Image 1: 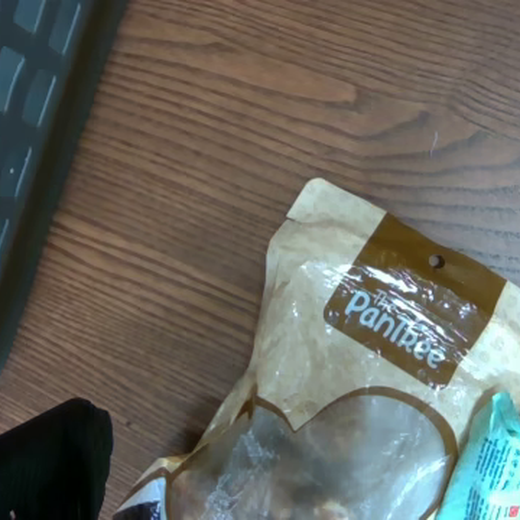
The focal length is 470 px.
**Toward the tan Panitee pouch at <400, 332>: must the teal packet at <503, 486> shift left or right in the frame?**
left

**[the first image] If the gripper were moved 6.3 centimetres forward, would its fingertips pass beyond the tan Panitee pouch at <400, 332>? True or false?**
false

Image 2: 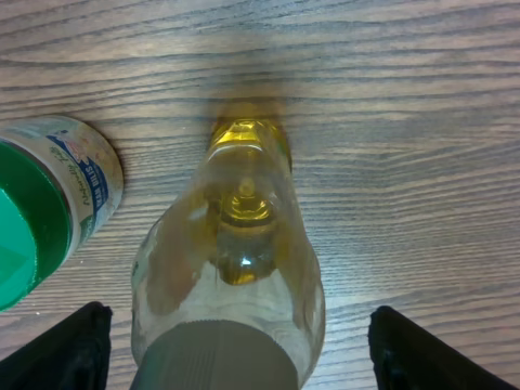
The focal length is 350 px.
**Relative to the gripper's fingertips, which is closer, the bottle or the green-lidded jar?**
the bottle

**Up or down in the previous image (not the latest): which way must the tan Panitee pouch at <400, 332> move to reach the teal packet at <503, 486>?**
down

